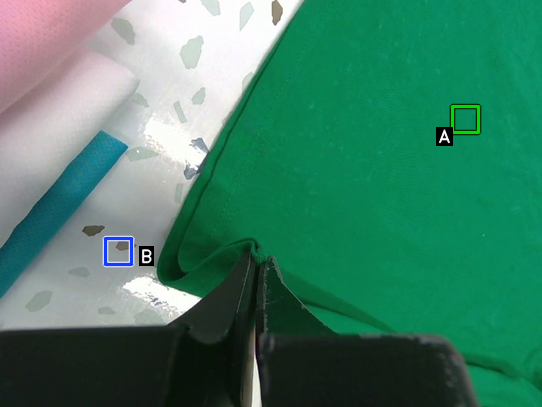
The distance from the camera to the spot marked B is 6.3 inches.
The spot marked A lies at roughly 10.9 inches from the camera.
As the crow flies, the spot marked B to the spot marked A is 11.0 inches.
